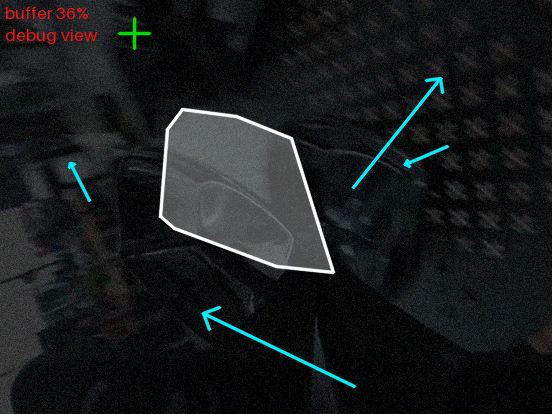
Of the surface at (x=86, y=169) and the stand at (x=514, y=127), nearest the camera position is the stand at (x=514, y=127).
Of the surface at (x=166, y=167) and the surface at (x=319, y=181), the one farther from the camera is the surface at (x=319, y=181).
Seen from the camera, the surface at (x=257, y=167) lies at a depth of 25.7 centimeters.
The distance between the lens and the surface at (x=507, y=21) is 10.3 centimeters.
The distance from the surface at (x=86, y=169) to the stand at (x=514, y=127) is 406.6 centimeters.
